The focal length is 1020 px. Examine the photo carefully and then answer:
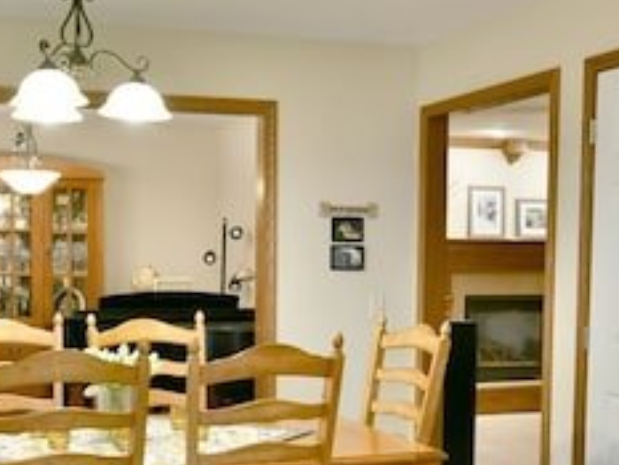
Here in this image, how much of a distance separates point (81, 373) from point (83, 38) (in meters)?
2.59

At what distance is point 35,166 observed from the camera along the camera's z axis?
254 inches

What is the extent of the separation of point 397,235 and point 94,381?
2.95 m

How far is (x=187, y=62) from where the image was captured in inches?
190

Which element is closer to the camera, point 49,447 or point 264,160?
point 49,447

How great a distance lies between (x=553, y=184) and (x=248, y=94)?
1539mm

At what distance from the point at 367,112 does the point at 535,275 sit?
431cm

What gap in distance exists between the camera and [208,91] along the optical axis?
486 centimetres

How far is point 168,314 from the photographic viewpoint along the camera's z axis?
6.51 metres

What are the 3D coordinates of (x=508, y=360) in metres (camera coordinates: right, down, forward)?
(1.72, 1.13, 9.01)

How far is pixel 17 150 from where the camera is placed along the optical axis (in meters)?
7.36

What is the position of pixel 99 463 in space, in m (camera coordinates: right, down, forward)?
(-0.52, 0.58, 2.46)

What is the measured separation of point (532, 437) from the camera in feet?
25.1

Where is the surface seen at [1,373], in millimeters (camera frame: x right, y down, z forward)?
(-735, 334, 2351)

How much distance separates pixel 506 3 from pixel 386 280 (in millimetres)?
1472

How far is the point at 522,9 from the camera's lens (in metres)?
4.50

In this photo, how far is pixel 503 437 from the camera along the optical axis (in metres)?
7.66

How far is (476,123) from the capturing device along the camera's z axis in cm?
803

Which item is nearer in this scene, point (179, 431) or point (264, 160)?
point (179, 431)

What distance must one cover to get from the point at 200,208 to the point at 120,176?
0.68 meters
